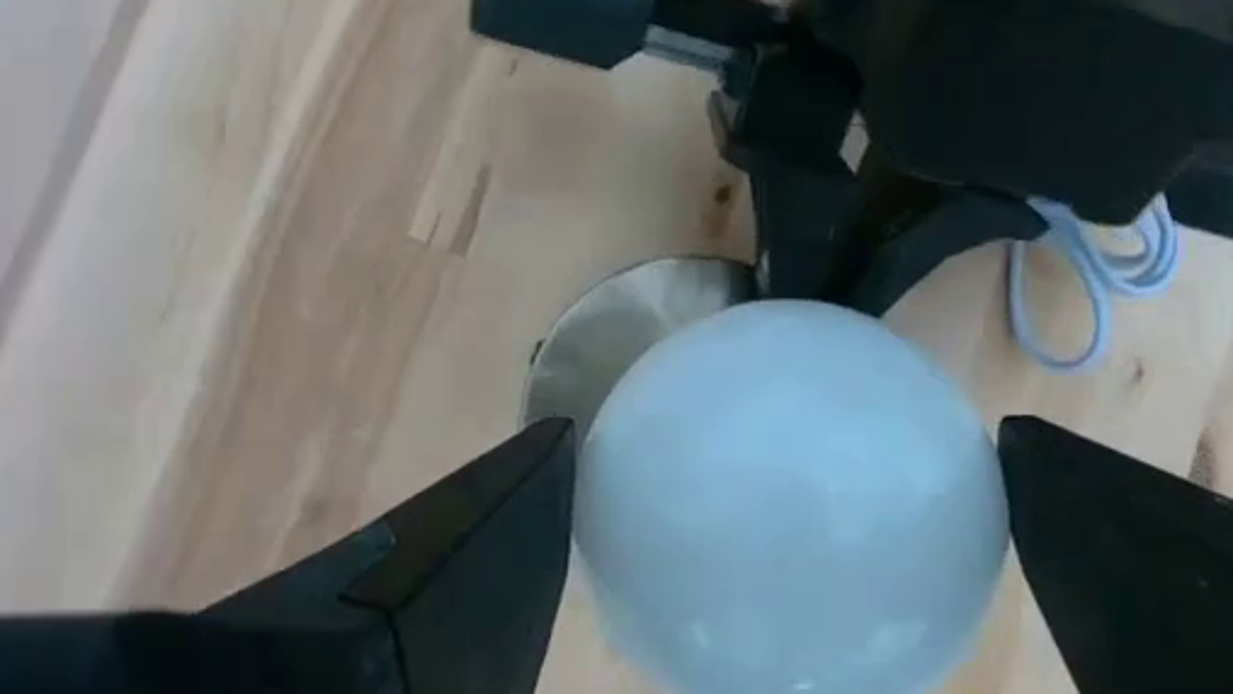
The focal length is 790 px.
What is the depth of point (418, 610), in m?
0.061
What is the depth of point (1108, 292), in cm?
25.7
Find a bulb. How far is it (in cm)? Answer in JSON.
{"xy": [794, 505], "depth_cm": 8.8}
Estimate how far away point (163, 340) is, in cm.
21.1
